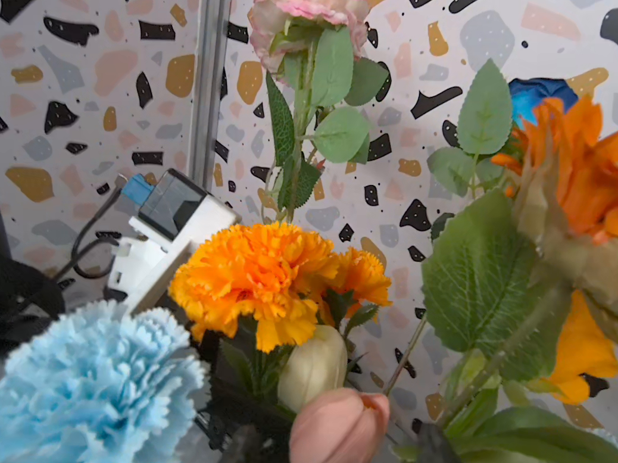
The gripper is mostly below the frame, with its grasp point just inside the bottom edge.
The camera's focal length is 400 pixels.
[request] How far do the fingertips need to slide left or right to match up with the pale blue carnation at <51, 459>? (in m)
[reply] That's 0.075 m left.
